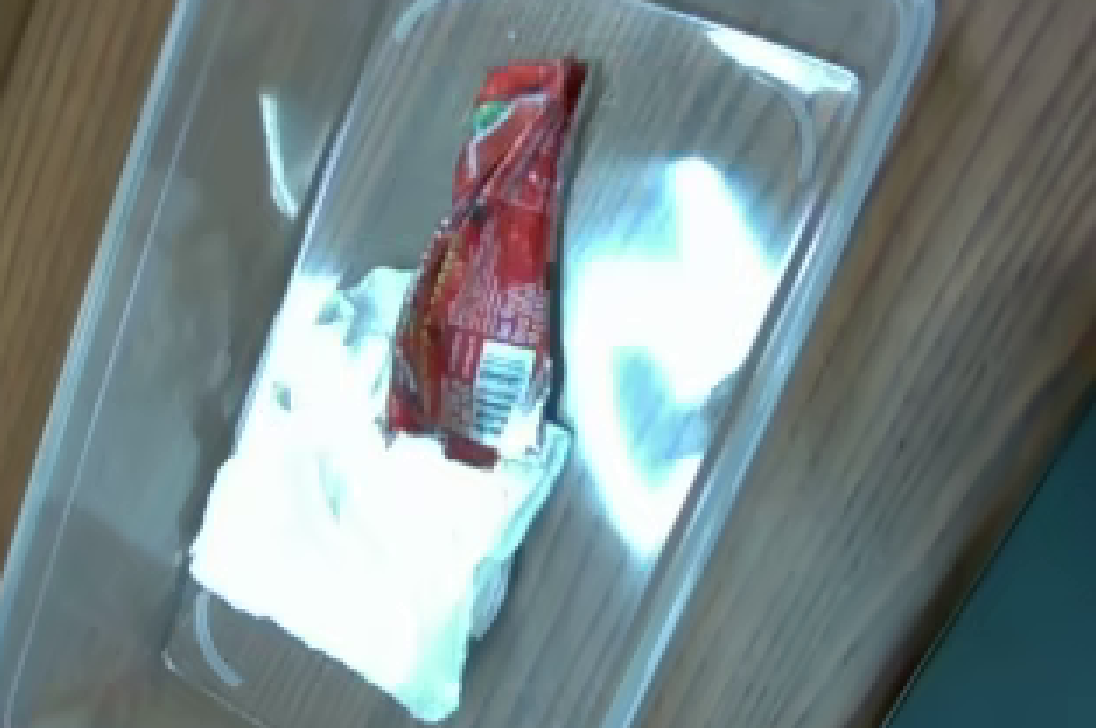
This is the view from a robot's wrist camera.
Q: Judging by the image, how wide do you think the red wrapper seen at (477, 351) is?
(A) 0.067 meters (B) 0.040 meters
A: (B) 0.040 meters
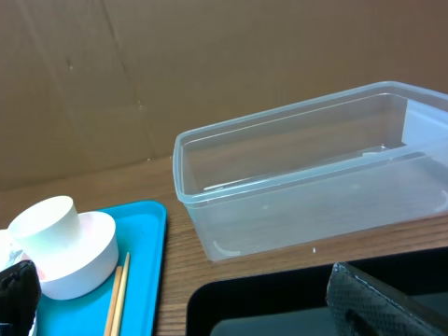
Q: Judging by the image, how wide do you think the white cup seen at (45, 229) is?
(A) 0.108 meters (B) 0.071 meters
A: (B) 0.071 meters
